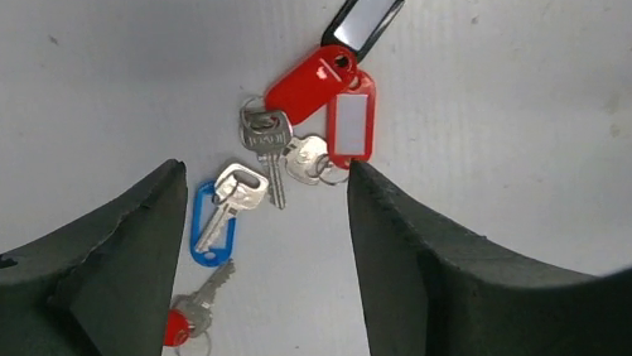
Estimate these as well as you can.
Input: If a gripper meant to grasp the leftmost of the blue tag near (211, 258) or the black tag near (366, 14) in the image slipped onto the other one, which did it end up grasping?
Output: The black tag.
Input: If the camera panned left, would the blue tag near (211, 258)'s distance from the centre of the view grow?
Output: No.
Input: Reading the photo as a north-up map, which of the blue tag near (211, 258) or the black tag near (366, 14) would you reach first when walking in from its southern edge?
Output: The blue tag.
